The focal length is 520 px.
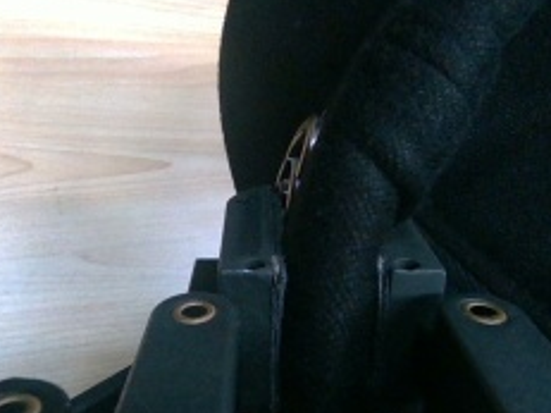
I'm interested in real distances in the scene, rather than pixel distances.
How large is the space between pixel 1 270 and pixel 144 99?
0.433 feet

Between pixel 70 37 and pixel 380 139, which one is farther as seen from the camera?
pixel 70 37

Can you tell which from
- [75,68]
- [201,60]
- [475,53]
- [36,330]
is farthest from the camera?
[201,60]

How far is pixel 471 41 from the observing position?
0.251ft

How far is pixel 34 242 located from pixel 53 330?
0.138ft

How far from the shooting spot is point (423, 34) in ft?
0.25

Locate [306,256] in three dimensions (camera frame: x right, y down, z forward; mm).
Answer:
(5, 8, 79)

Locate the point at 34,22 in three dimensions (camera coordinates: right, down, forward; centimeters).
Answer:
(-13.7, -10.5, 29.1)

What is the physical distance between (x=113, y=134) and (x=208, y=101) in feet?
0.24

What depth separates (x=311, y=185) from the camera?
0.08 m

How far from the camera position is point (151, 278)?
0.25m

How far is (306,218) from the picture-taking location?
0.08 m

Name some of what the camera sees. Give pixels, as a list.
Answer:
- small brass-coloured metal ring [299,156]

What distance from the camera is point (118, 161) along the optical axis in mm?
273

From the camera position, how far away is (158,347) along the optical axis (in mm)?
65

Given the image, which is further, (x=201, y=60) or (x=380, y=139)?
(x=201, y=60)

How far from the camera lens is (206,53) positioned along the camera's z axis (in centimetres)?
35.0
